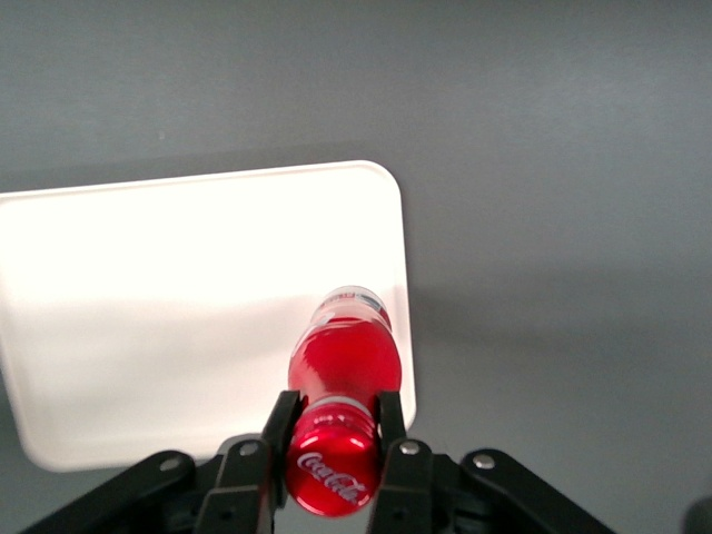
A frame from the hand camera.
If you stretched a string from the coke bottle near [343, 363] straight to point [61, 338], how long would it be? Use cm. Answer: Approx. 37.9 cm
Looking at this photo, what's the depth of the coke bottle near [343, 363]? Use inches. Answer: Approx. 6.2 in
